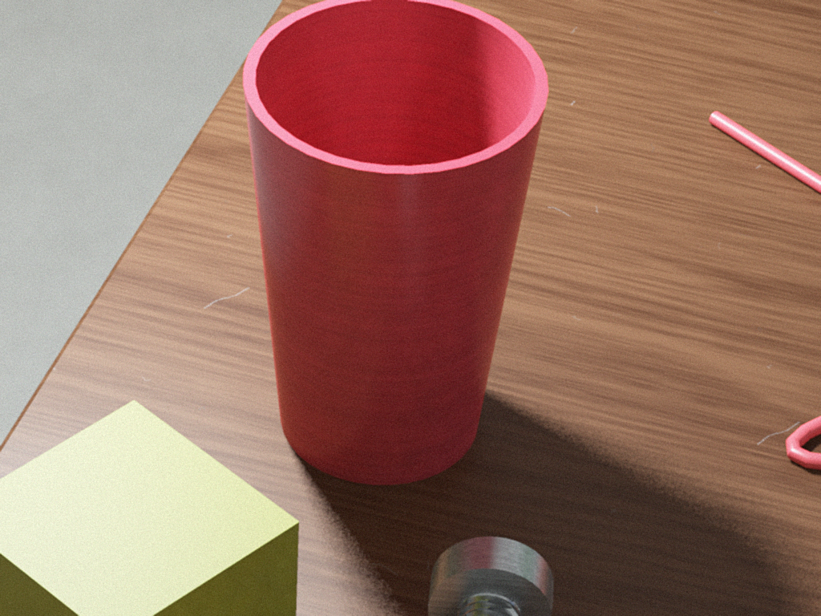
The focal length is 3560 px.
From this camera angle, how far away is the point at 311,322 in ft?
2.940

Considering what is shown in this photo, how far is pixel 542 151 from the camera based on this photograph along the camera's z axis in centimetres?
104.4

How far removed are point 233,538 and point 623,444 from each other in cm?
15.4

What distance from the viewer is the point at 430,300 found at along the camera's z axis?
88.4 centimetres

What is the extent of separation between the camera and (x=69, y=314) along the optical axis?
2.067m

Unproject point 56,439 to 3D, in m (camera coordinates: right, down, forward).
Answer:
(-0.093, 0.035, 0.939)

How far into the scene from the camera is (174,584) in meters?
0.816

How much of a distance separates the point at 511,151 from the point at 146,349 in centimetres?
15.1

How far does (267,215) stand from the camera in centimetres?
88.7

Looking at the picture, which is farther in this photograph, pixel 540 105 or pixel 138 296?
pixel 138 296

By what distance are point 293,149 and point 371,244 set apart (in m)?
0.031

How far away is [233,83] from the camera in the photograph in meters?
1.063

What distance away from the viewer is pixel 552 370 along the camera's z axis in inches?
38.13

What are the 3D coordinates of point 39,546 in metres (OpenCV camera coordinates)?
(-0.086, 0.055, 0.824)

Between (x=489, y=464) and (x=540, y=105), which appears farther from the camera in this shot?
(x=489, y=464)

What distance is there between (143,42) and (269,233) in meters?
1.401

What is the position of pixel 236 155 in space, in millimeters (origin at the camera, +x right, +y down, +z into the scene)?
(-51, -44, 1036)

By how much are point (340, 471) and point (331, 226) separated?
8.8cm

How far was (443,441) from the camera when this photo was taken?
36.47 inches

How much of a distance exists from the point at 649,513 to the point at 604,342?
69 mm

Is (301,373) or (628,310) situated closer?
(301,373)
